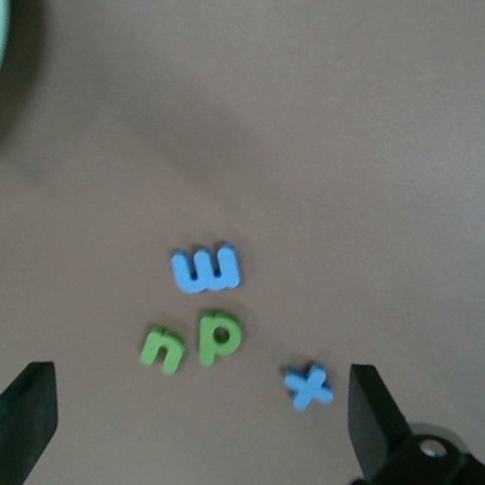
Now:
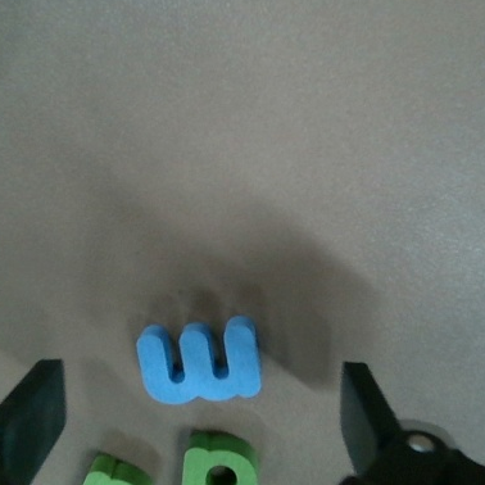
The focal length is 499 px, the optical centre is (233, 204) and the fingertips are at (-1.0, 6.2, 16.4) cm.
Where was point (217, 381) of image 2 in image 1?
[215, 280]
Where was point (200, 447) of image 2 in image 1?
[208, 317]
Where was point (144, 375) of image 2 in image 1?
[176, 278]
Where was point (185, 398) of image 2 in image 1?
[198, 289]
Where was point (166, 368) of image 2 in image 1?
[187, 274]
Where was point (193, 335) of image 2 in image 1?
[201, 255]
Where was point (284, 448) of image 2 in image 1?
[256, 317]
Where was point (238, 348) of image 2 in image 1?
[225, 261]
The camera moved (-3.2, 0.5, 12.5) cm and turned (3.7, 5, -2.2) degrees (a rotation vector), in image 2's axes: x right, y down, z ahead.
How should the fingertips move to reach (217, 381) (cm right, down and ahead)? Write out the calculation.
Same point in image 1: (215, 280)
Lens distortion: small
With the camera's turn undone = (215, 280) rotated by (-3.7, -5, 2.2) degrees = (167, 312)
Shift in y = 312 - 381 = -69 px
Pixels from centre = 312 - 204 = 108 px
Depth = (focal length * move down - pixels from centre * move ahead) / shift = (499 * 0.5 - 108 * 12.5) / (-69) = (249.5 - 1350) / (-69) = -1100.5 / (-69) = 15.9 cm
Right of the camera = (x - centre x) * depth / focal length = (217 - 233) * 15.9 / 499 = -0.5 cm
Down from the camera = (y - centre y) * depth / focal length = (381 - 204) * 15.9 / 499 = 5.6 cm
From the fingertips = (right, down, depth) - fingertips = (-0.5, 5.6, 15.9) - (-1.0, 6.2, 16.4) = (0.5, -0.6, -0.5) cm
Between the fingers? yes
